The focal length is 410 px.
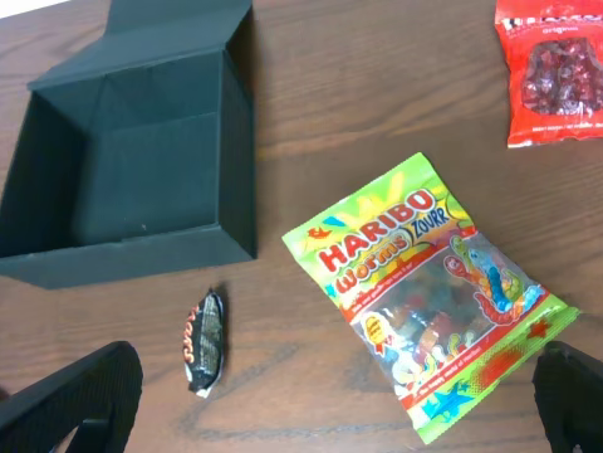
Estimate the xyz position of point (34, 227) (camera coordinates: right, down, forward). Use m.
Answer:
(-0.237, 0.001, 0.383)

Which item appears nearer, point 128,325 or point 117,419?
point 117,419

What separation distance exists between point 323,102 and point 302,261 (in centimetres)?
18.3

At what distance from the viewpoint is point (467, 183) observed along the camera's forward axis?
0.35 meters

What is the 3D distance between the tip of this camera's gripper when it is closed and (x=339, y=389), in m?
0.23

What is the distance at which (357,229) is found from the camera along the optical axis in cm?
33.6

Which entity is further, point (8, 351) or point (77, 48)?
point (77, 48)

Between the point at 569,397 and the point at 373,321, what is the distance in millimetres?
221

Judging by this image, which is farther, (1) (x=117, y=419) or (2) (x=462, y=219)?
(2) (x=462, y=219)

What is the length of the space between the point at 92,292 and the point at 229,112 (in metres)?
0.21

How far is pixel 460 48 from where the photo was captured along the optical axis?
1.364 feet

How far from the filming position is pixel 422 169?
1.144 ft

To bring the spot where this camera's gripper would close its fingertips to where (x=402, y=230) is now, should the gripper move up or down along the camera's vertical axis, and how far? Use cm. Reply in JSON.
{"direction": "up", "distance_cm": 3.1}

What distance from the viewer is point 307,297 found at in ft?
1.14

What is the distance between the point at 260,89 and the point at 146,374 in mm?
304

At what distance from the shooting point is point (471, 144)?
0.37 m

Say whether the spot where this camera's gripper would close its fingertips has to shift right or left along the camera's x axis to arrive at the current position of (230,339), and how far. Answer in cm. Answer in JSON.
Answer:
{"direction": "left", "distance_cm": 6.6}

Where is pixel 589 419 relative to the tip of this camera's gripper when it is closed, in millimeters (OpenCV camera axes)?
(48, 3, -21)

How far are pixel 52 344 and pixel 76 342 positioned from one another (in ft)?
0.08

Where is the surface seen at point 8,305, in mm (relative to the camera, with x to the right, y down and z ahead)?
(-279, 75, 411)

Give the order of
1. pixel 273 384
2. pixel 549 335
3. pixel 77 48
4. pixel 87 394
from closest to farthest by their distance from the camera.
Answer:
pixel 87 394, pixel 549 335, pixel 273 384, pixel 77 48

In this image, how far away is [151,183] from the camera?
0.43 meters

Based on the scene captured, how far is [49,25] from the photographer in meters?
0.59

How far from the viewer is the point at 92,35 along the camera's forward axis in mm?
560

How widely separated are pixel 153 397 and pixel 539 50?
1.490 feet

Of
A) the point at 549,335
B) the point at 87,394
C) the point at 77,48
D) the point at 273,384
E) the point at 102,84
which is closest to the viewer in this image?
the point at 87,394

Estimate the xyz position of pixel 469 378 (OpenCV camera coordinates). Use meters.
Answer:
(0.117, 0.106, 0.275)
